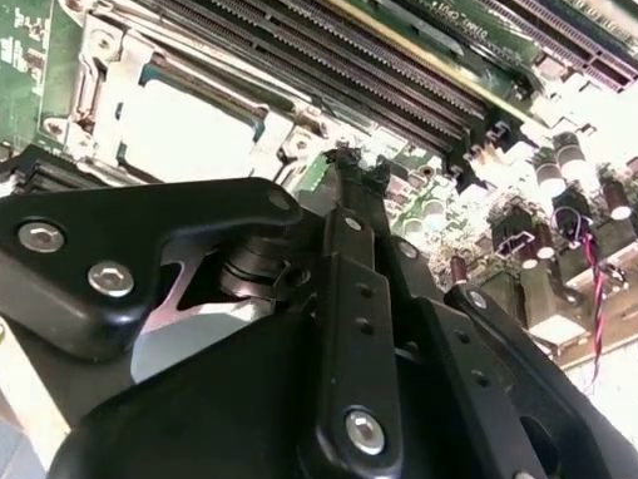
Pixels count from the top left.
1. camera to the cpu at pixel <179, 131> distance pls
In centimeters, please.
I'd estimate 16.7 centimeters.
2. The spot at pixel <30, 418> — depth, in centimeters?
I'd say 7.0 centimeters.
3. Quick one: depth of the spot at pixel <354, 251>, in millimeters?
I'd say 113 millimeters.
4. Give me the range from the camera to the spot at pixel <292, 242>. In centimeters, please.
11.5 centimeters or so.
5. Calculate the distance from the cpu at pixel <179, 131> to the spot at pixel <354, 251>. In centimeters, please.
Estimated: 8.7 centimeters.
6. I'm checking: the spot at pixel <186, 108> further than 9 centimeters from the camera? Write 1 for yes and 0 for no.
1
